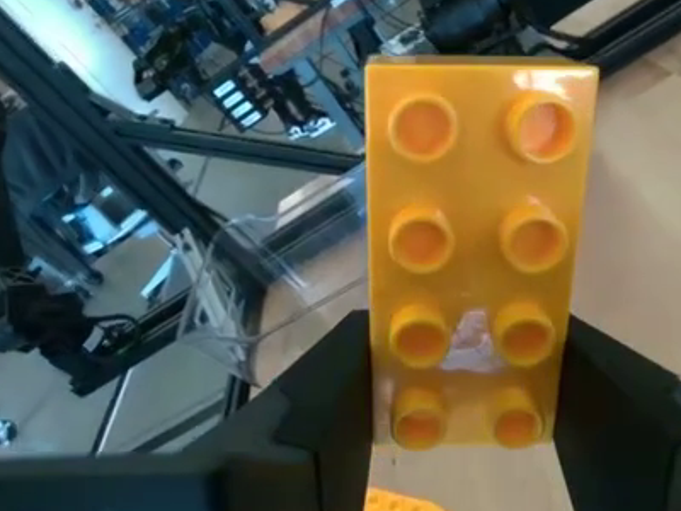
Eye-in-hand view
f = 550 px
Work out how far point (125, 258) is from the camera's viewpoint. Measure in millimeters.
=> About 3913 mm
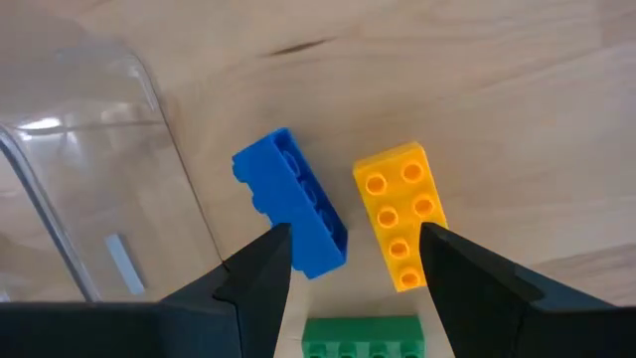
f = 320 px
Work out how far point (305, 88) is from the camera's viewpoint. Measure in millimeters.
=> About 162 mm
